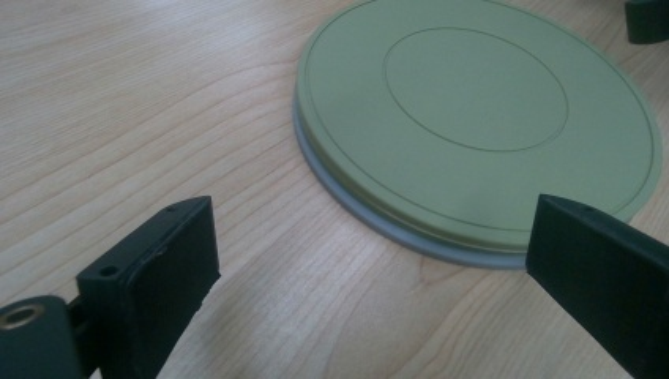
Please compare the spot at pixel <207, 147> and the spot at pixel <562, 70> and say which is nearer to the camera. The spot at pixel <207, 147>.
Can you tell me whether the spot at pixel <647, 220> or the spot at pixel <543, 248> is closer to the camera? The spot at pixel <543, 248>.
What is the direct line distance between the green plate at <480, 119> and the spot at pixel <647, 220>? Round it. 8 centimeters.
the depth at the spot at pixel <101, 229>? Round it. 12 centimeters.
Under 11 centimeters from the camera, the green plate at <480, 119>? No.
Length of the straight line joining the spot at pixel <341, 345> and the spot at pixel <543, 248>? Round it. 6 centimeters.
